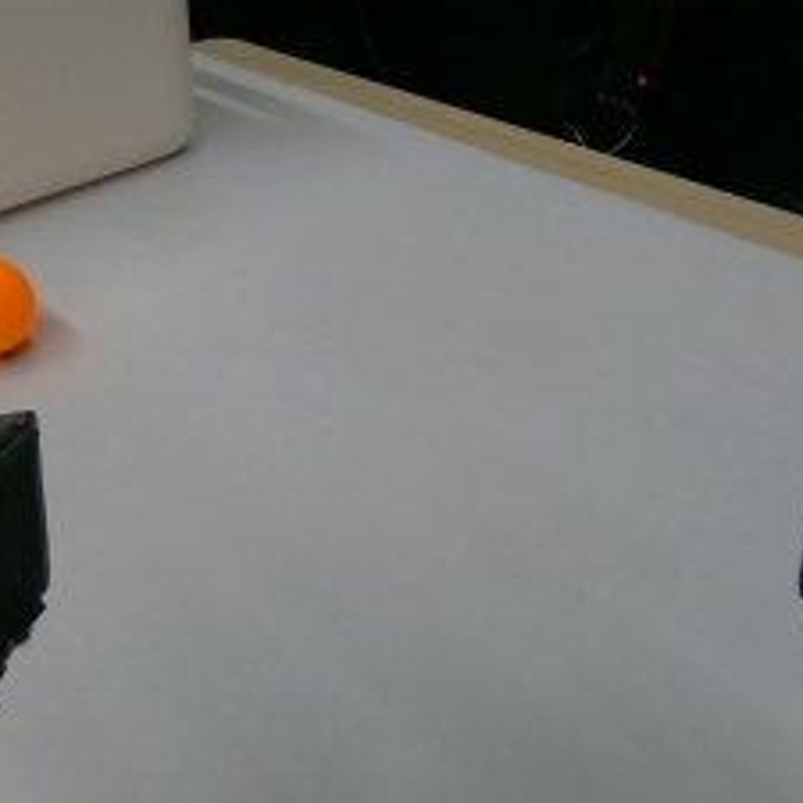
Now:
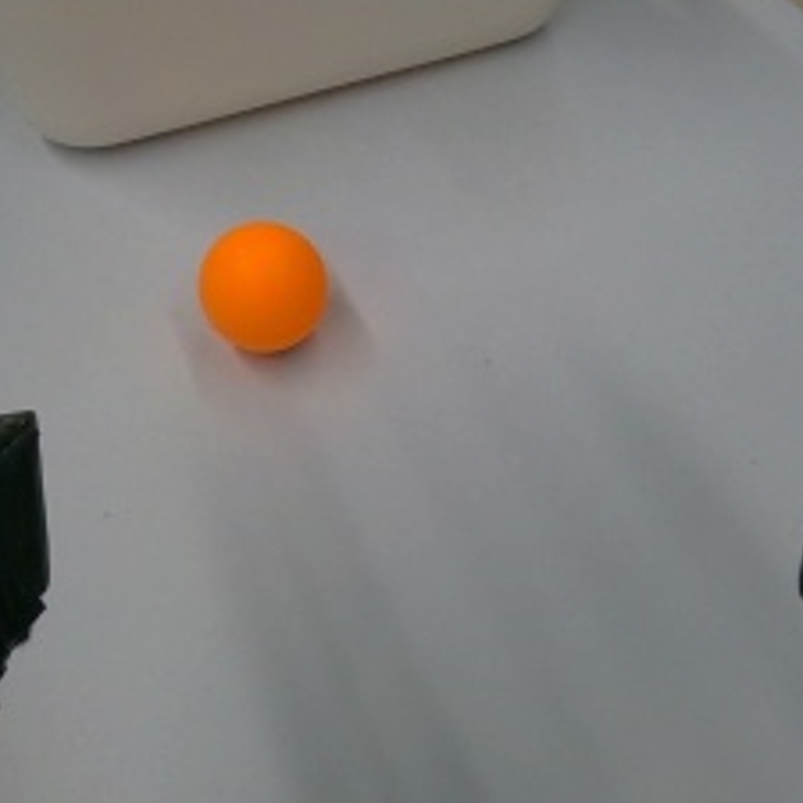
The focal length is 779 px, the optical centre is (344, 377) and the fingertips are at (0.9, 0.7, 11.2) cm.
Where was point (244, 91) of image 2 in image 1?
out of view
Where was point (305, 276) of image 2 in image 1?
[15, 288]
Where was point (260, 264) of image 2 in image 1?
out of view
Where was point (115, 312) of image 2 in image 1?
out of view
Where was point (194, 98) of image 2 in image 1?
out of view
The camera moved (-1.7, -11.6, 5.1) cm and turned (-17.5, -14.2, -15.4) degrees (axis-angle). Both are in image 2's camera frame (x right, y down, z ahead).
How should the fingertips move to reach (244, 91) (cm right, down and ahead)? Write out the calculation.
In image 1: out of view, so can't triangulate
Depth by eye ≈ 30.2 cm
Right of the camera = (x - centre x) × depth / focal length = (244 - 344) × 30.2 / 779 = -3.9 cm
Down from the camera = (y - centre y) × depth / focal length = (91 - 377) × 30.2 / 779 = -11.1 cm
Offset = (right, down, depth) - fingertips = (-3.9, -11.1, 30.2) - (0.9, 0.7, 11.2) = (-4.8, -11.8, 19.0) cm
Between the fingers? no
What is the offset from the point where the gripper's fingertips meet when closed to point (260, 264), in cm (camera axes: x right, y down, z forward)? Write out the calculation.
In image 1: out of view, so can't triangulate
Depth by eye ≈ 22.5 cm
Right of the camera = (x - centre x) × depth / focal length = (260 - 344) × 22.5 / 779 = -2.4 cm
Down from the camera = (y - centre y) × depth / focal length = (264 - 377) × 22.5 / 779 = -3.3 cm
Offset = (right, down, depth) - fingertips = (-2.4, -3.3, 22.5) - (0.9, 0.7, 11.2) = (-3.3, -4.0, 11.3) cm
Between the fingers? no
